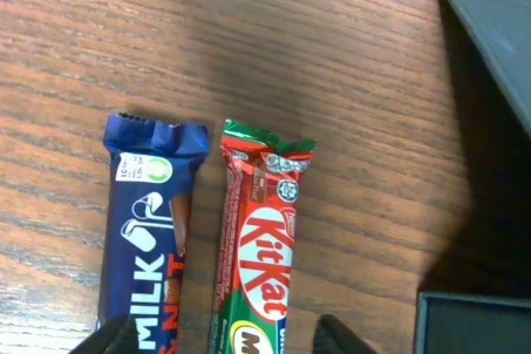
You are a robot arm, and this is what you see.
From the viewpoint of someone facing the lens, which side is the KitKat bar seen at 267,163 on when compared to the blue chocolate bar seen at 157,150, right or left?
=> left
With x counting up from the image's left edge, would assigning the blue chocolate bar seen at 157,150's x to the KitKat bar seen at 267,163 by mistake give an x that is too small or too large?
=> too small
